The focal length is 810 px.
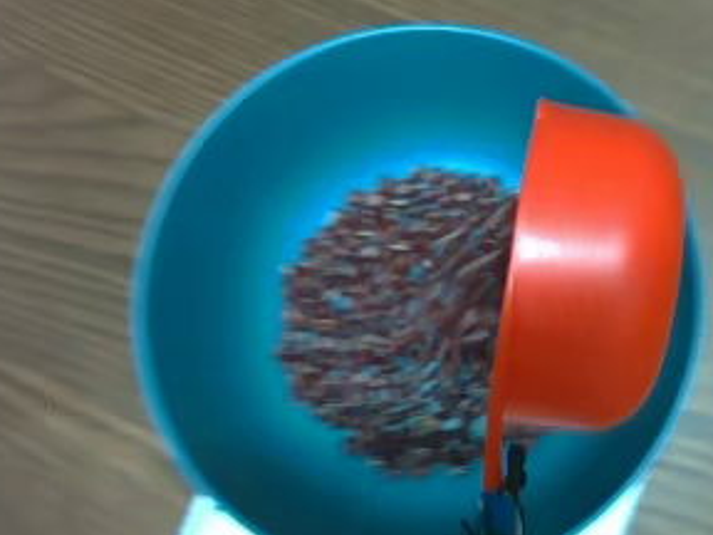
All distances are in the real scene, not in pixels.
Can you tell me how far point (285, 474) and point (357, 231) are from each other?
89mm

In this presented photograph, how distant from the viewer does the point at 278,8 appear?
15.16 inches

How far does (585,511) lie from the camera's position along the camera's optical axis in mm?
216

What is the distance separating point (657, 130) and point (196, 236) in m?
0.198

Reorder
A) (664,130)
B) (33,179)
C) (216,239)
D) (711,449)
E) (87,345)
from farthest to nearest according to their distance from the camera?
(33,179), (87,345), (664,130), (711,449), (216,239)

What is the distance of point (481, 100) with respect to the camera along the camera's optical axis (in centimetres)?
27.7

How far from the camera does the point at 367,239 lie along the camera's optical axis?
0.296 meters

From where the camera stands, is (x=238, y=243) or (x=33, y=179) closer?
(x=238, y=243)

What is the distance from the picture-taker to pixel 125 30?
0.397 m

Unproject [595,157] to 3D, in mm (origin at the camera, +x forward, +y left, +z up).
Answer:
(136, -42, 19)

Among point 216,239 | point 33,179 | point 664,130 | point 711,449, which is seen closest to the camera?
point 216,239

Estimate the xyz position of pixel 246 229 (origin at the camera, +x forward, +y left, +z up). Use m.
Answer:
(0.292, 0.036, 0.013)

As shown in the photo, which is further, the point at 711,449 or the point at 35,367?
the point at 35,367

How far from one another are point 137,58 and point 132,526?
0.673 ft

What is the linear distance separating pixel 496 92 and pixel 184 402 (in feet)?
0.461

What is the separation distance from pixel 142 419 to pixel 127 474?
0.88 inches

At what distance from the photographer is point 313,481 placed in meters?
0.270

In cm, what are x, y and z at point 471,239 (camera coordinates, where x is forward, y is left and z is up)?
(28.6, -4.2, 1.0)

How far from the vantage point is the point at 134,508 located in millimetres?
343

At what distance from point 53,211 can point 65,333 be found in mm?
55

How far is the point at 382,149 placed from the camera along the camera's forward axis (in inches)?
11.86

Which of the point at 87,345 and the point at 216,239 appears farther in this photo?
the point at 87,345

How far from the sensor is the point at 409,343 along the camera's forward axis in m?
0.282
